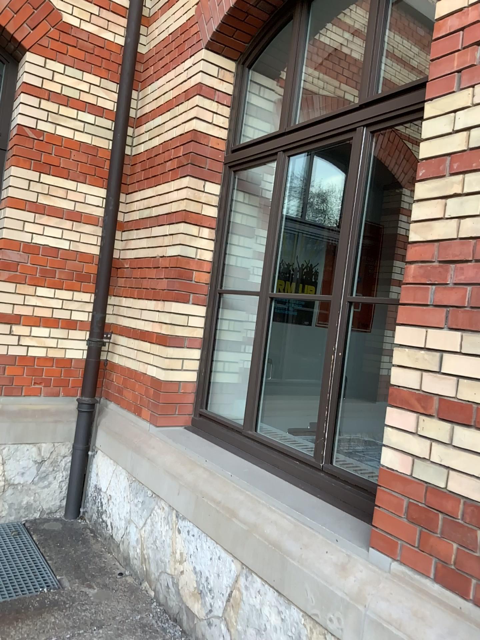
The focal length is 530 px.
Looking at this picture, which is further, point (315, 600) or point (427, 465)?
point (315, 600)

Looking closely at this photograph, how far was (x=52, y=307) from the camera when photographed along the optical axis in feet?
12.4

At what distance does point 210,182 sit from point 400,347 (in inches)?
75.5

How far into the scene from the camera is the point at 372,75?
8.00 ft

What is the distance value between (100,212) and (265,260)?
1579 mm

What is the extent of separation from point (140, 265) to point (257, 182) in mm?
981

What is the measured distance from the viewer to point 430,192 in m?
1.78

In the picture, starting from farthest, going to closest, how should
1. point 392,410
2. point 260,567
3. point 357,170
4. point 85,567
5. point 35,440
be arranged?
point 35,440, point 85,567, point 357,170, point 260,567, point 392,410

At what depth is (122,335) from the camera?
3.73 metres

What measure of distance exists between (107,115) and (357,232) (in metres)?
2.34

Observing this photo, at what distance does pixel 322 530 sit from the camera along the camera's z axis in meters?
2.01

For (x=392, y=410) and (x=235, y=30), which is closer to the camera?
(x=392, y=410)

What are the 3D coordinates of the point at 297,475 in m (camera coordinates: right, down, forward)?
(0.27, 0.76, 2.48)

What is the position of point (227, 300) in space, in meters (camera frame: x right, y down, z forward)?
(-0.08, -0.09, 3.54)

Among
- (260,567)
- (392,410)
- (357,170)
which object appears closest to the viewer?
(392,410)

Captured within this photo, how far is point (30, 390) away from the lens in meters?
3.73

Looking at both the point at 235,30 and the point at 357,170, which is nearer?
the point at 357,170

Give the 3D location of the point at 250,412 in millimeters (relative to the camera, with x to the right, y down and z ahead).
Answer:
(60, 548, 2930)

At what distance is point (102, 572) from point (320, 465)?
59.0 inches

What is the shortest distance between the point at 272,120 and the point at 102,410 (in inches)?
91.8

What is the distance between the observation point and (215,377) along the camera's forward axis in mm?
3533

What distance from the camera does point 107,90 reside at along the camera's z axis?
152 inches

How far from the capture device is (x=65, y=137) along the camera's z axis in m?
3.78
